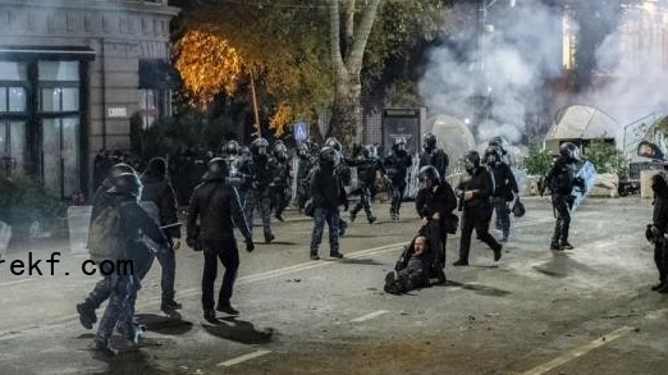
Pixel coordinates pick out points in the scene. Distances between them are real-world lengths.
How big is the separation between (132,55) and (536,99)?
104ft

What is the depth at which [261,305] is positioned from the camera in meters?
14.2

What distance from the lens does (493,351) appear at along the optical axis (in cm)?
1158

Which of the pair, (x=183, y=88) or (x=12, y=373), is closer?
(x=12, y=373)

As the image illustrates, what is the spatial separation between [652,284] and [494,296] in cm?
245

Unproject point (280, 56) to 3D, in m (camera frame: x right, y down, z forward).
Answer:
(-1.59, -3.90, 37.96)

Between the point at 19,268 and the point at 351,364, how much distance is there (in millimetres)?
8445

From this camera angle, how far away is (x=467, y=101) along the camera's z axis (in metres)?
49.2

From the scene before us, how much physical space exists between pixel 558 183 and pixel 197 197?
7678 millimetres

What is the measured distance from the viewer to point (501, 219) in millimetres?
20326

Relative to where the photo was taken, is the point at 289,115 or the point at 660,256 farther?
the point at 289,115

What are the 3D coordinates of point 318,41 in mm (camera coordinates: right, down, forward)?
(-480, -4379, 38128)

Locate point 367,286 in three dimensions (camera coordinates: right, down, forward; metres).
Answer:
(0.42, 1.22, 15.77)

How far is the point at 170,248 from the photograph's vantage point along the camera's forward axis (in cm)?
1300

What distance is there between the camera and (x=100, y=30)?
94.1ft

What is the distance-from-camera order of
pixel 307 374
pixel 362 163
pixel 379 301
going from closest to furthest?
pixel 307 374
pixel 379 301
pixel 362 163

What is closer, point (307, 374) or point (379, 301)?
point (307, 374)

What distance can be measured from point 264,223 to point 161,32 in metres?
11.6

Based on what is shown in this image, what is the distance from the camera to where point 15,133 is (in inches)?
1082

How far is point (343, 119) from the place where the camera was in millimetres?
35988

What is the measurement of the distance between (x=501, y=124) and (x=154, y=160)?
131 feet

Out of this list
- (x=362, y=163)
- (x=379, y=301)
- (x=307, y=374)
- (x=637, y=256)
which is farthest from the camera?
(x=362, y=163)

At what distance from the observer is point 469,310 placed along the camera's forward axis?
45.8 feet
